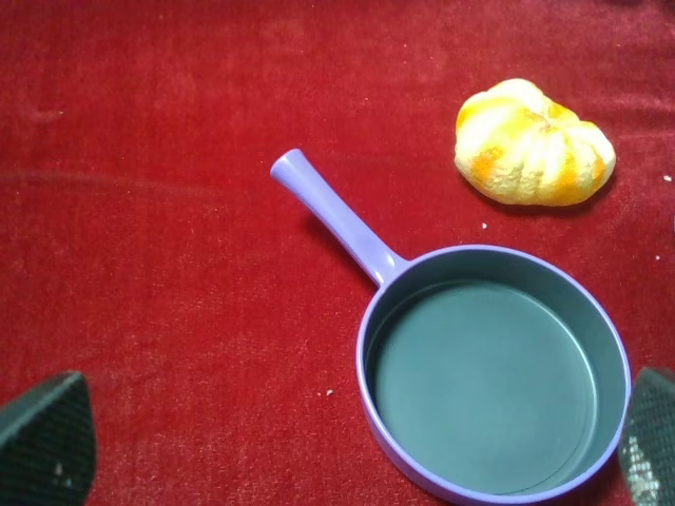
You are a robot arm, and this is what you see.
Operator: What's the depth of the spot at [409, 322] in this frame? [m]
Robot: About 0.391 m from the camera.
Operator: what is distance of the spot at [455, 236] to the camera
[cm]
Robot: Estimated at 42.9 cm.
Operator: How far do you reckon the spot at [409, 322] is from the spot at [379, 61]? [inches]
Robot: They're about 9.0 in apart.
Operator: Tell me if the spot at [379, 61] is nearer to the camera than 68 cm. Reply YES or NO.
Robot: YES.
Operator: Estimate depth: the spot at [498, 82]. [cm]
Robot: 50.1 cm, roughly.
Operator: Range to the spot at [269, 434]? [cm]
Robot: 35.9 cm, roughly.
